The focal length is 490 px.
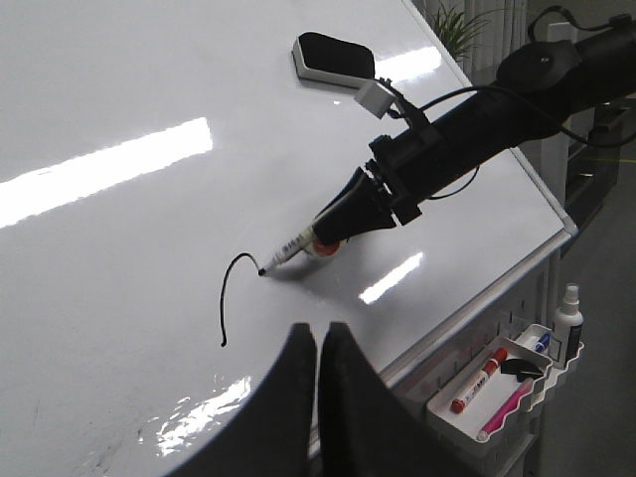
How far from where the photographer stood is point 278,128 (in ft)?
1.88

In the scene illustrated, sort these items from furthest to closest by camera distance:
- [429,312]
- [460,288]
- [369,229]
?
[460,288] > [429,312] > [369,229]

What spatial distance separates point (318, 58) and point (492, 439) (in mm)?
512

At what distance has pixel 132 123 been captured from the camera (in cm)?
48.4

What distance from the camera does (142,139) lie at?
481 millimetres

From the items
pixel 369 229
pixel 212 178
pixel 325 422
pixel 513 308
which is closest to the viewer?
pixel 325 422

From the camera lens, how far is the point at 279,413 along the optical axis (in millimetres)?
75

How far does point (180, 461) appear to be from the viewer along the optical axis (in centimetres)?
37.0

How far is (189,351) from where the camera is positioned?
1.342 ft

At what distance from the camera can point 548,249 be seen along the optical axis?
70.0 cm

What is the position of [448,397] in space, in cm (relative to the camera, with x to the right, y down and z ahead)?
(17.1, 23.4, 64.8)

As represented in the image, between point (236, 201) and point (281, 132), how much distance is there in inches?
4.63

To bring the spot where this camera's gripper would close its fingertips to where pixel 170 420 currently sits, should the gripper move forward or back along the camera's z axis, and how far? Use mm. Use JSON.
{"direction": "forward", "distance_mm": 263}

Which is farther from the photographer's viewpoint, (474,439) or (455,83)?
(455,83)

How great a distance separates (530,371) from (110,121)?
2.027 feet

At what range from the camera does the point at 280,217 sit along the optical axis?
1.691ft

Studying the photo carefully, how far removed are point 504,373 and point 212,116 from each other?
525mm

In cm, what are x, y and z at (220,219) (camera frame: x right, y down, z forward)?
(-9.7, 0.0, 48.0)

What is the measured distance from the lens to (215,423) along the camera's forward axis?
15.48 inches

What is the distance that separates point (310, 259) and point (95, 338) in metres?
0.21

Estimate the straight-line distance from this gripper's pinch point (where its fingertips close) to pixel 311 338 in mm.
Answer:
14

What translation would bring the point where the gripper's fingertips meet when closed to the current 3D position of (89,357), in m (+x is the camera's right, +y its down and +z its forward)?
(-0.172, 0.072, 0.257)

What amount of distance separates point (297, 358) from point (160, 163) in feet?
1.38

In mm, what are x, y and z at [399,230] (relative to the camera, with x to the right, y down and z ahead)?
(98, 14, 589)

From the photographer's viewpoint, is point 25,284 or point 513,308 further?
point 513,308

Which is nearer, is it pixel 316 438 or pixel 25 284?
pixel 316 438

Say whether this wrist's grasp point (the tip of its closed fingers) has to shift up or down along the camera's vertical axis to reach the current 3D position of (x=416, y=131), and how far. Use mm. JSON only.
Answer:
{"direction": "up", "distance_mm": 106}
